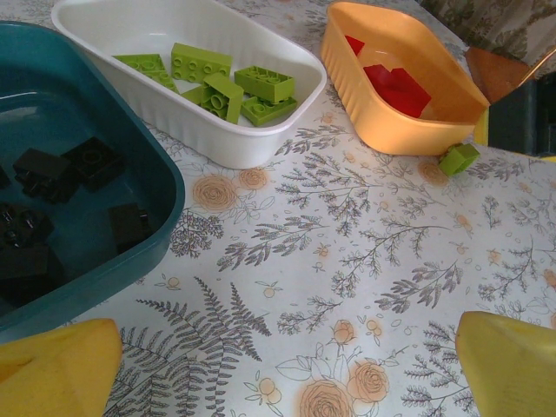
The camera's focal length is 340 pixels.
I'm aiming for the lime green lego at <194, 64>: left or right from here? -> Left.
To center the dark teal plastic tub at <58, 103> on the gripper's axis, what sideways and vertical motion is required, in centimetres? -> Left 21.1 cm; up 2.4 cm.
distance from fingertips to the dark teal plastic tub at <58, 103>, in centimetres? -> 33.2 cm.
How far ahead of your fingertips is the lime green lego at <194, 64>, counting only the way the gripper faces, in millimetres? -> 324 mm.
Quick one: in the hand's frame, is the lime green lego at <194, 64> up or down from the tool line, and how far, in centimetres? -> Up 5.3 cm.
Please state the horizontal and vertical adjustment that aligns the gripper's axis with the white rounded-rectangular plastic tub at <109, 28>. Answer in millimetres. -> Left 187 mm; up 90 mm.
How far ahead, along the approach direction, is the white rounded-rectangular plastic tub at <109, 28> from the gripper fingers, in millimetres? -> 337 mm.
